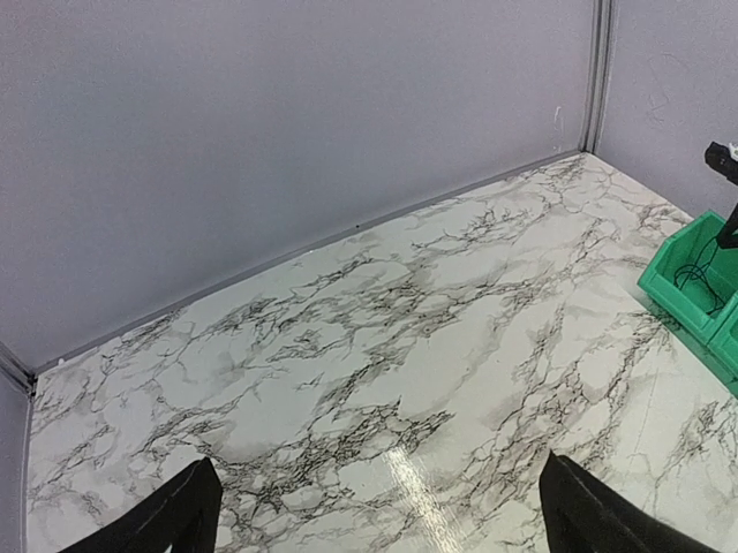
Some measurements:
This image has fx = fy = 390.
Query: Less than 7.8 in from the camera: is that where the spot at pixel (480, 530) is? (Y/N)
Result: N
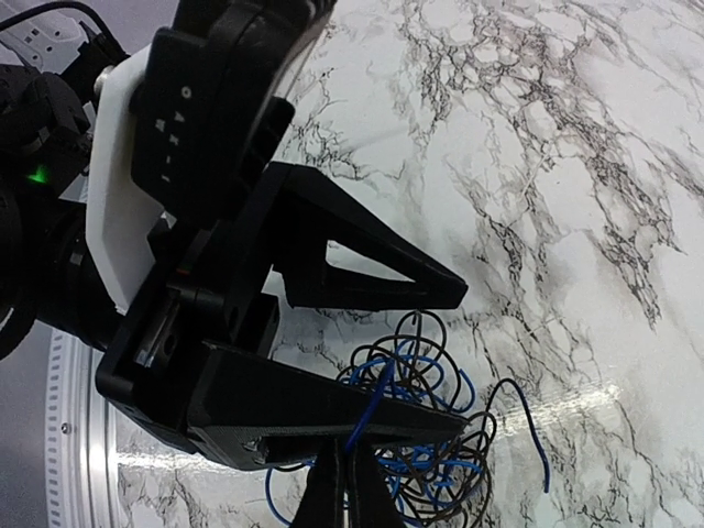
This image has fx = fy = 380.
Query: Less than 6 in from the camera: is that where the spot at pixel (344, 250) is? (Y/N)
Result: N
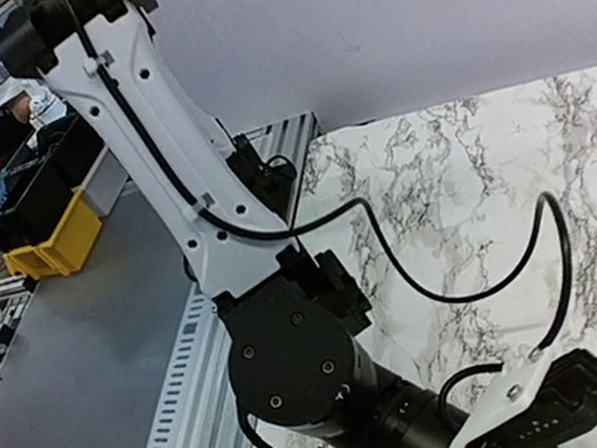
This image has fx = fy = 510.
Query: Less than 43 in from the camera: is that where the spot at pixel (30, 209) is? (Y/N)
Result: Y
